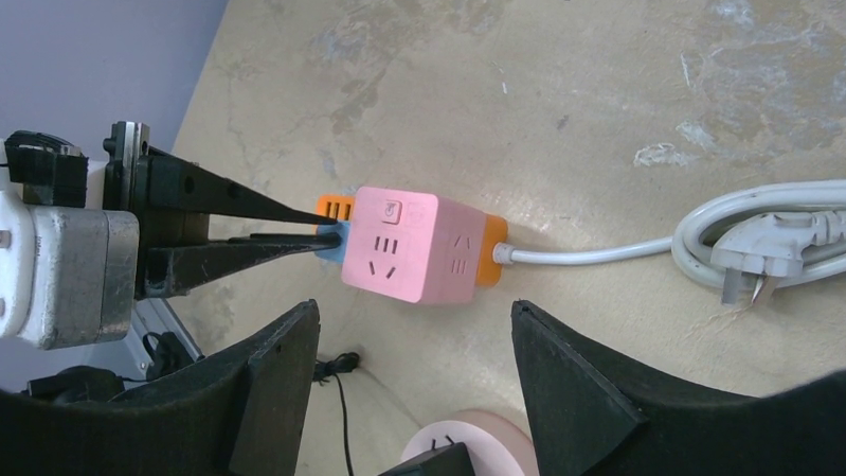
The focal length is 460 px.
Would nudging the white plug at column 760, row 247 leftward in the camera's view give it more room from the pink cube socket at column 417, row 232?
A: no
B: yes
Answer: A
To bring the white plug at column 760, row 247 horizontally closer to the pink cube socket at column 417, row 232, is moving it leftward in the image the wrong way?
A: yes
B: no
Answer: B
